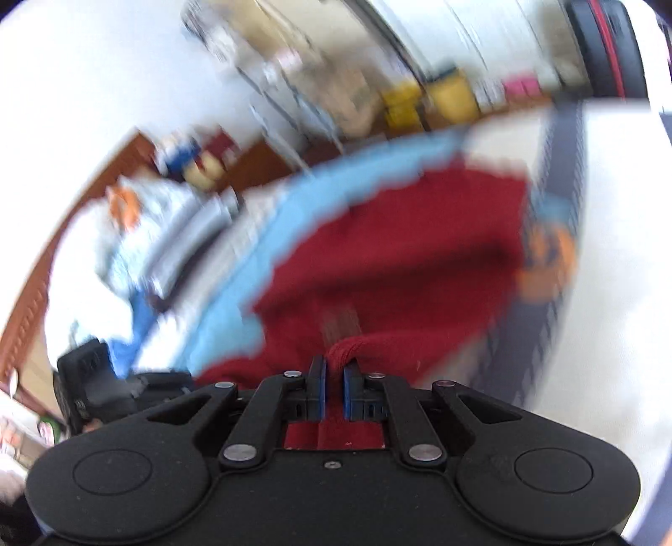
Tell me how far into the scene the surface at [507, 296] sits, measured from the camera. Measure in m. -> The depth is 0.233m.
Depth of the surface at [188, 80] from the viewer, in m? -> The depth is 1.518m.
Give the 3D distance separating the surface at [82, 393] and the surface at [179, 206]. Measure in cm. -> Best guess: 55.6cm.
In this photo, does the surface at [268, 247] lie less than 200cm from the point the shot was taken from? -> Yes.
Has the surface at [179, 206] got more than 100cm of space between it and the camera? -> No.
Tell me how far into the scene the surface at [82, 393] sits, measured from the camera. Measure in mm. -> It's roughly 223mm from the lens.
